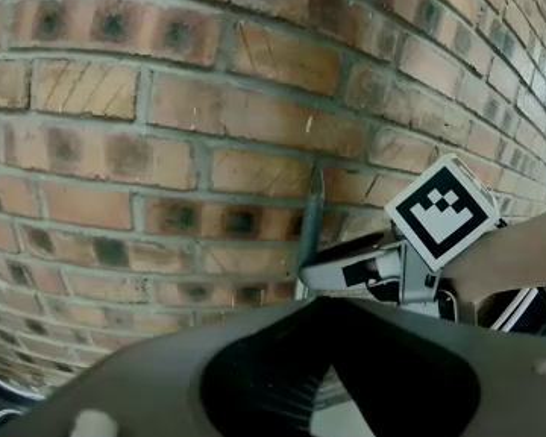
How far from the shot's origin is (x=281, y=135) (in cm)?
22.7

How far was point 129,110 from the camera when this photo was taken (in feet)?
0.624

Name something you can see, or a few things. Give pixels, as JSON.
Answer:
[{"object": "broom handle", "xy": [311, 207]}]

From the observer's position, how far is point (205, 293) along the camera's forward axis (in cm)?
31.7

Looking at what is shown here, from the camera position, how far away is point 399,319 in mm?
75

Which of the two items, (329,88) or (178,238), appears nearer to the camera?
(329,88)

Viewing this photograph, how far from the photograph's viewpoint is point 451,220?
0.134 meters

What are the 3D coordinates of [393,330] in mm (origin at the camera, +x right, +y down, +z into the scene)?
(39, 40, 68)

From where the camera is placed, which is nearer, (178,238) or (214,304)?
(178,238)

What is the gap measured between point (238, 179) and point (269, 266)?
12.9 centimetres

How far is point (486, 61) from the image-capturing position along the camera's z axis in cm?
20.4

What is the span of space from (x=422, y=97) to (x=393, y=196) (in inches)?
5.64

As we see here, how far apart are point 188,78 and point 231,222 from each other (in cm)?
15.6

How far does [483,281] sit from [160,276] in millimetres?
348

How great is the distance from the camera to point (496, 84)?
0.226m

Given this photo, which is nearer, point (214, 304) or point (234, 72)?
point (234, 72)

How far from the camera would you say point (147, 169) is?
221 mm

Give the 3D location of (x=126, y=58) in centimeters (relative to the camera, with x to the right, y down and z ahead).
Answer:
(-13.8, -13.4, 16.6)
